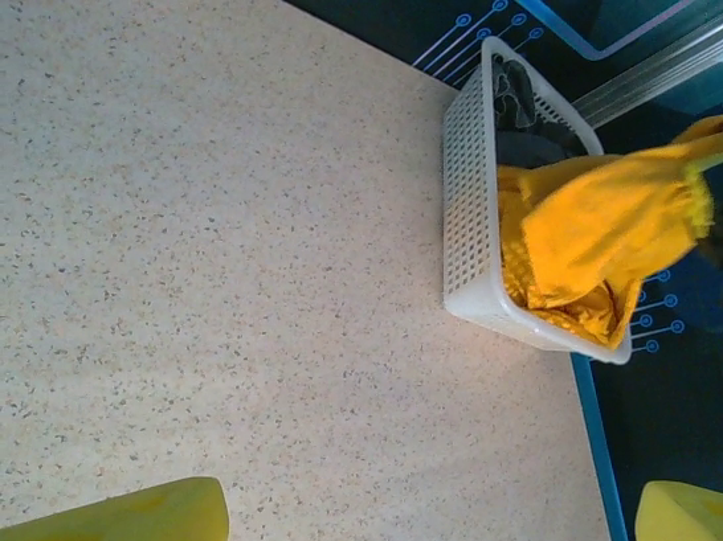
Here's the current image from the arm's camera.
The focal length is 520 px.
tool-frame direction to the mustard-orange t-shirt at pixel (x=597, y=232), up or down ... down
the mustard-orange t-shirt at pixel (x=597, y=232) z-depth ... 17.7in
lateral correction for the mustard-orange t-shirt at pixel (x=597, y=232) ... right
